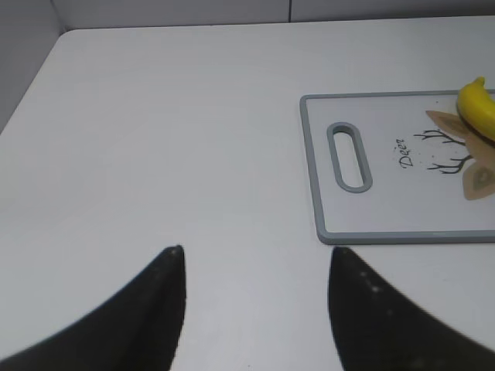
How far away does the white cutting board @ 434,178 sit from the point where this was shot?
It's 41.7 cm away.

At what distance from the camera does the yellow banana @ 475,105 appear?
45.1 cm, roughly.

